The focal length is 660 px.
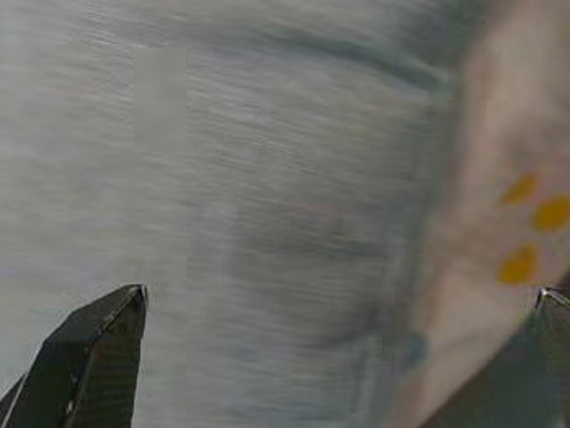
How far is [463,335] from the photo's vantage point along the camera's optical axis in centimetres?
26.1

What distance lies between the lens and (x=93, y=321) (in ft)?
0.308

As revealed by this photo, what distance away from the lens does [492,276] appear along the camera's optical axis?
256 mm

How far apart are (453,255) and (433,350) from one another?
0.042 m

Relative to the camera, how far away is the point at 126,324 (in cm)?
10.0

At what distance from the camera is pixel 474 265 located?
25.2 cm

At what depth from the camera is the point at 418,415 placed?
26.7cm

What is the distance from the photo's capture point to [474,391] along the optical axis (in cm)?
26.2

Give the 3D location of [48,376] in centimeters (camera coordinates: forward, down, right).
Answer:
(8.2, 2.0, -2.9)

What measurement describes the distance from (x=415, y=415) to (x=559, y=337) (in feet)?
0.566

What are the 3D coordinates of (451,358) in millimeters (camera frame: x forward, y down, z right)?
(262, 58, 67)

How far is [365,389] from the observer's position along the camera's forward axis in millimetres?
195

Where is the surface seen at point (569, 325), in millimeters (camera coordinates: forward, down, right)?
(104, 18, 45)

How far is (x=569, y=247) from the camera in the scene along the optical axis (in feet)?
0.830
